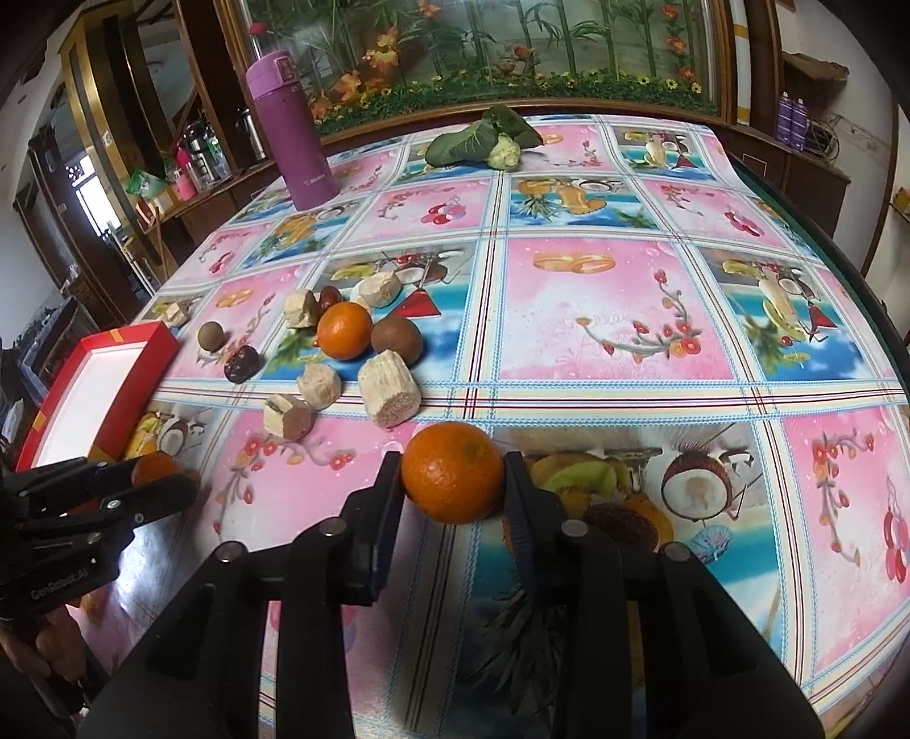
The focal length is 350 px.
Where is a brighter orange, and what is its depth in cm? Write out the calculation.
Pixel: (453, 470)
Opposite edges: (400, 473), (504, 473)
Size in the image = 504 - 400 = 104 px
True size ≈ 3.3 cm
Depth = focal length · true size / size in the image = 350 · 3.3 / 104 = 11.1 cm
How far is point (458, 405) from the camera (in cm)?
15.6
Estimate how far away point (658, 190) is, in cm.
27.5
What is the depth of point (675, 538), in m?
0.098
